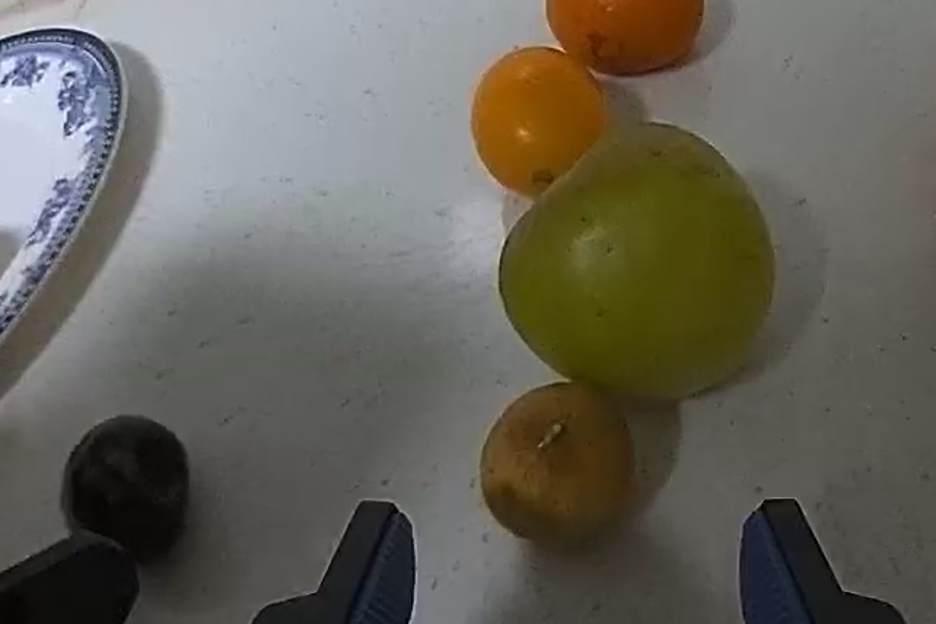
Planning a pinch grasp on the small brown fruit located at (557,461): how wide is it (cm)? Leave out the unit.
2.6
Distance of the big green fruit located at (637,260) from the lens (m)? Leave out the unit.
0.143
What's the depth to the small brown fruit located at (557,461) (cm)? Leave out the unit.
14.2
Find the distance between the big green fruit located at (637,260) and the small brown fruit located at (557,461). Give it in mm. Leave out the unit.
35
